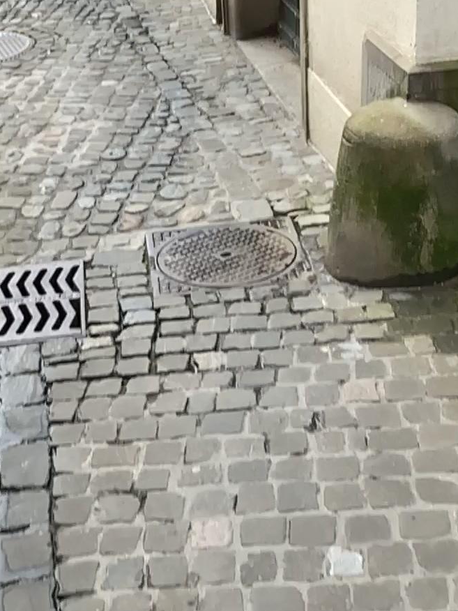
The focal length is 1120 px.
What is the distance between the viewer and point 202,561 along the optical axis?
2.29 metres

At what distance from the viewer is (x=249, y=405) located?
282 cm

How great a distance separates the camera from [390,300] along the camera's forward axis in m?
3.25

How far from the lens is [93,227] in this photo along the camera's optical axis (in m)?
3.91

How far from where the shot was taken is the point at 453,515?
235 centimetres

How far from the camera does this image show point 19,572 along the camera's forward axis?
7.62 feet

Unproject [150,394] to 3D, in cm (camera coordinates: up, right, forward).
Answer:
(-23, -20, 291)

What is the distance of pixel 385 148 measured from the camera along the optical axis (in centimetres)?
321

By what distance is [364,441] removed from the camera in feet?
8.64

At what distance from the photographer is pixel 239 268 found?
356 centimetres

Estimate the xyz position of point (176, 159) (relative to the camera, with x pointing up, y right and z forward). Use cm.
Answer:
(58, -21, 442)

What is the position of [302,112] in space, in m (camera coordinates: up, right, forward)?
(0.83, 0.32, 4.78)
